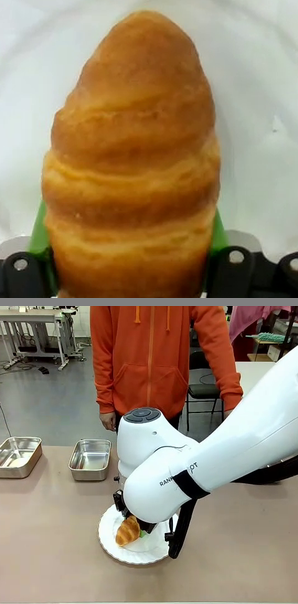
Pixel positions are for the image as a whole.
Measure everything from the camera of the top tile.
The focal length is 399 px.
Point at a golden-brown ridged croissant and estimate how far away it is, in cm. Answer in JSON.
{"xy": [132, 160], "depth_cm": 10.3}
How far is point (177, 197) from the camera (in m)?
0.10
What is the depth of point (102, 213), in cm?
10.4
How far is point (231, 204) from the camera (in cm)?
14.8
